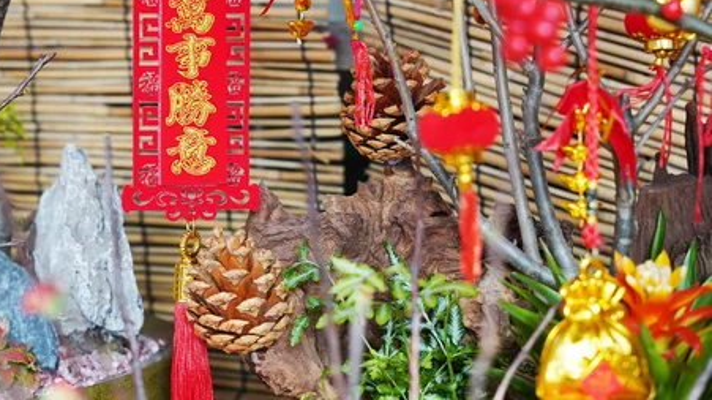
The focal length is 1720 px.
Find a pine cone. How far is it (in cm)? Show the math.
Position in the image: (237, 294)
Endpoints: (218, 228), (253, 350)
Size in pixels = sqrt((253 - 218)^2 + (350 - 228)^2) = 127 px
Physical size ≈ 7.3 cm
Distance from the camera = focal length * physical size / size in pixels = 1720 * 7.3 / 127 = 98.9 cm
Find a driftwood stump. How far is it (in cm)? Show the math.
Position in the image: (359, 245)
Endpoints: (248, 359), (431, 185)
Size in pixels = sqrt((431 - 248)^2 + (359 - 185)^2) = 253 px
Physical size ≈ 15.4 cm
Distance from the camera = focal length * physical size / size in pixels = 1720 * 15.4 / 253 = 104.7 cm
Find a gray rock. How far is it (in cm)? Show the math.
Position in the image: (86, 252)
Endpoints: (65, 146), (103, 332)
Size in pixels = sqrt((103 - 65)^2 + (332 - 146)^2) = 190 px
Physical size ≈ 12.7 cm
Distance from the camera = focal length * physical size / size in pixels = 1720 * 12.7 / 190 = 115.0 cm
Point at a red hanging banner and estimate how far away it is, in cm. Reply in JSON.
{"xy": [190, 83], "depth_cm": 104.8}
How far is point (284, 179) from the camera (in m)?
1.356
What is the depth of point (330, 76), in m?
1.334
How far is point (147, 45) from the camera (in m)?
1.046
